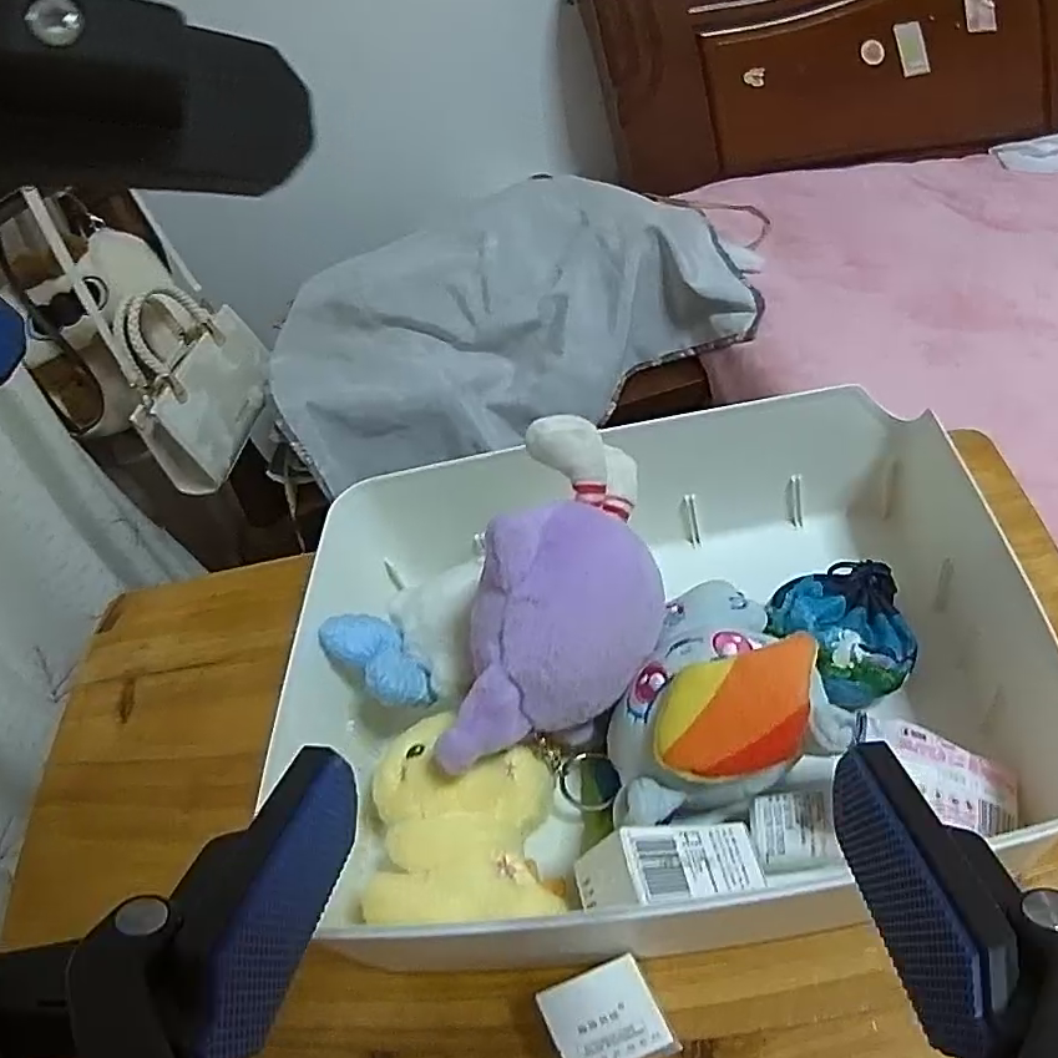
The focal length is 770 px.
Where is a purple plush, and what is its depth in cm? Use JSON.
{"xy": [568, 596], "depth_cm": 28.9}
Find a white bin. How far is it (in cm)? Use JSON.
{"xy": [755, 495], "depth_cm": 40.3}
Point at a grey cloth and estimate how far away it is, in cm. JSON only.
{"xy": [520, 309], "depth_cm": 81.7}
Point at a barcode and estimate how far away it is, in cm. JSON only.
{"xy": [658, 860], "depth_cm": 25.6}
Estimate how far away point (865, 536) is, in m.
0.397
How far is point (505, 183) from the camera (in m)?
1.039
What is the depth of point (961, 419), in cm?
62.8
